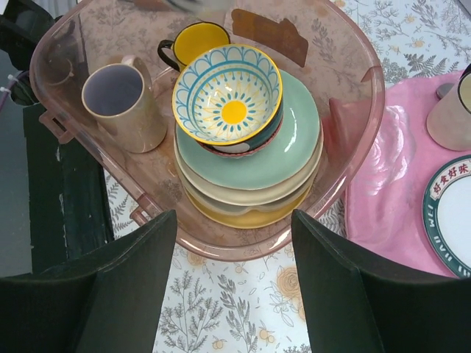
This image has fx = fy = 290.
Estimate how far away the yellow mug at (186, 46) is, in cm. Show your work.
True size: about 11.2 cm
Opposite edges: (163, 60), (222, 27)
Apparent size = sqrt((222 - 163)^2 + (60 - 27)^2) = 68 px
Depth = focal length * true size / apparent size = 290 * 11.2 / 68 = 47.8 cm
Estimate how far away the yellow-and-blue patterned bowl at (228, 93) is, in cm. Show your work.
True size: about 12.3 cm
Opposite edges: (172, 97), (282, 97)
Apparent size = 282 - 172 = 110 px
Depth = focal length * true size / apparent size = 290 * 12.3 / 110 = 32.4 cm
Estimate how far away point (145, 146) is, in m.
0.46
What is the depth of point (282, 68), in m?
0.49
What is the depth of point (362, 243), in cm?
38.4
